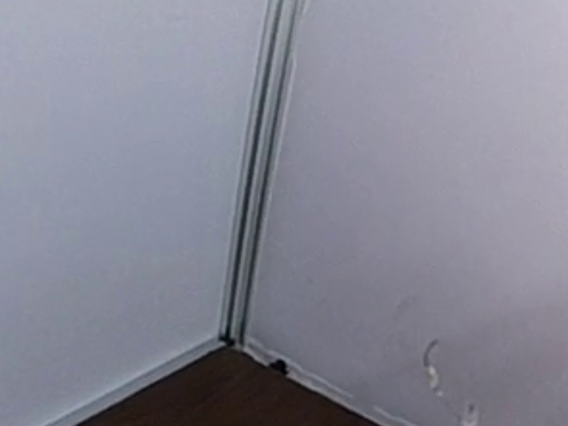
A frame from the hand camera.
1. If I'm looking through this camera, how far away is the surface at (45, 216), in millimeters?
613 mm
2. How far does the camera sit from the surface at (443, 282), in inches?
29.4 in
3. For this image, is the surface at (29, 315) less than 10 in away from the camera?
No
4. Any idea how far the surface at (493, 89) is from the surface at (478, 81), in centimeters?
1.9 cm
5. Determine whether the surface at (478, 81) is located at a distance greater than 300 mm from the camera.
Yes
